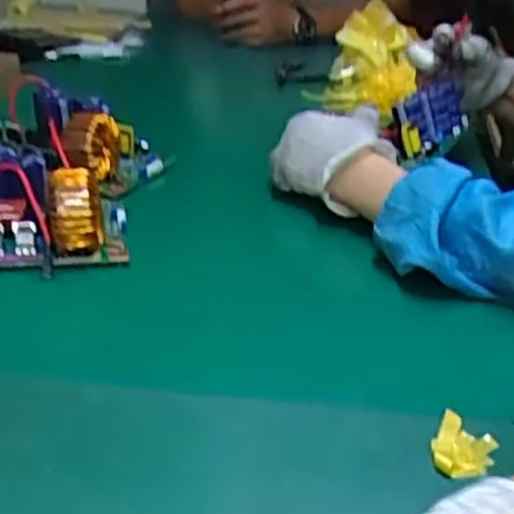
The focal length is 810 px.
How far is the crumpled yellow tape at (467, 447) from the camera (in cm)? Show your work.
Edge pixels: (437, 430), (493, 466)
Real size ≈ 3.8 cm
Apparent size = √((493 − 437)² + (466 − 430)²) = 67 px
Distance = focal length × real size ÷ apparent size = 810 × 3.8 ÷ 67 = 45.9 cm
